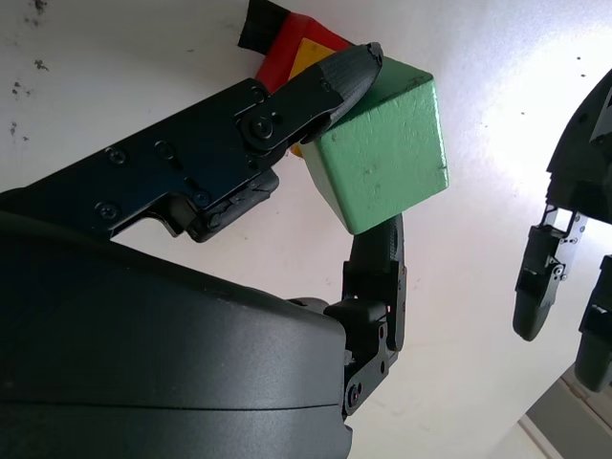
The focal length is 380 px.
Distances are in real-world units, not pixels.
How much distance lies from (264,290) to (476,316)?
296mm

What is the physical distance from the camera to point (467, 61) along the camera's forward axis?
28.8cm

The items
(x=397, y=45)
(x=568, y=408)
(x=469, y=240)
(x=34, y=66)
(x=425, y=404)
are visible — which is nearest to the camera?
(x=34, y=66)

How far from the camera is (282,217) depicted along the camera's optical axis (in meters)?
0.32

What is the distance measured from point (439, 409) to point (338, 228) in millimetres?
440

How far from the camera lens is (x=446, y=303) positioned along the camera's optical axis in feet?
1.48

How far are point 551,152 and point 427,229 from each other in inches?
5.55

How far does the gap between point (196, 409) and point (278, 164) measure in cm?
24.2

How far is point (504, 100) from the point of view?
0.32m

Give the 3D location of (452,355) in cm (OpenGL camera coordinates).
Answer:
(19.5, -17.5, -52.5)

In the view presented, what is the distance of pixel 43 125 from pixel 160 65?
0.08m

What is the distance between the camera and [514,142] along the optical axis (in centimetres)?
34.6

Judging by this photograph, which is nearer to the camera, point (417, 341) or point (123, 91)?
point (123, 91)

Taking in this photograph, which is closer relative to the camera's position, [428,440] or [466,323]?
[466,323]

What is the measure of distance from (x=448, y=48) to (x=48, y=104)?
271 millimetres

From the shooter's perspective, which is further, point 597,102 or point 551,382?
point 551,382

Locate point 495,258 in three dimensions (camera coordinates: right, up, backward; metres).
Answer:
(0.210, -0.033, -0.433)

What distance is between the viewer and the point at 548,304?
0.26m

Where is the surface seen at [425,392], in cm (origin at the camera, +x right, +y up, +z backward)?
(16.7, -24.4, -56.4)

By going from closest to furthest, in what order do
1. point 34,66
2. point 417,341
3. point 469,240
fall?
point 34,66 < point 469,240 < point 417,341

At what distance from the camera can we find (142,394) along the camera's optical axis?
0.178ft

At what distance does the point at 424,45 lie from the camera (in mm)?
271

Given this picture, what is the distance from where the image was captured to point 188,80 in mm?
237
